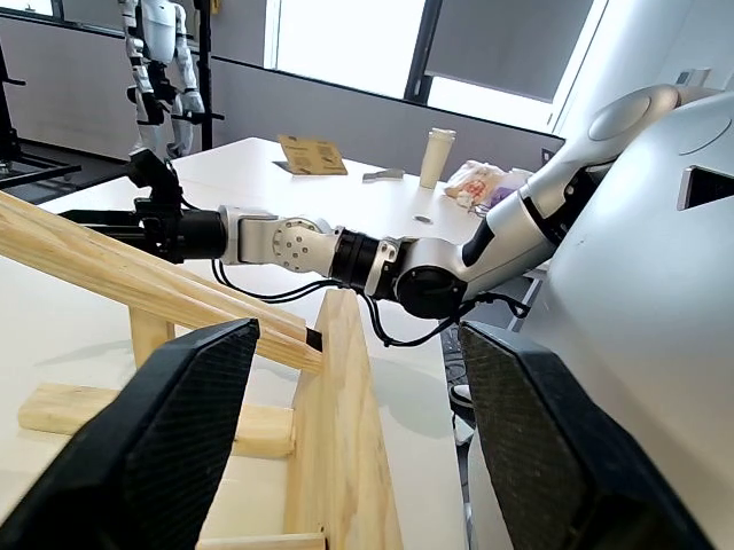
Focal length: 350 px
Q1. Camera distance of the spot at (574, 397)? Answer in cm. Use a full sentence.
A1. Along the camera's viewing axis, the spot at (574, 397) is 6.2 centimetres out.

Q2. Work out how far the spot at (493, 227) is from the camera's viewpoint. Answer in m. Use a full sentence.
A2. The spot at (493, 227) sits 0.327 metres from the camera.

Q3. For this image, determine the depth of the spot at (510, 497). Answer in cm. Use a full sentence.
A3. Looking through the camera, the spot at (510, 497) is about 7.1 centimetres away.

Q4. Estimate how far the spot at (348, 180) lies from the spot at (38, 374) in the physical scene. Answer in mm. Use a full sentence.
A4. Measured in 3D, the distance from the spot at (38, 374) to the spot at (348, 180) is 927 millimetres.

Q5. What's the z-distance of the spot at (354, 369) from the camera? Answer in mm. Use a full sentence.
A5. The range from the camera to the spot at (354, 369) is 218 millimetres.

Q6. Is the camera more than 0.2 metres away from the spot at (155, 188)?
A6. yep

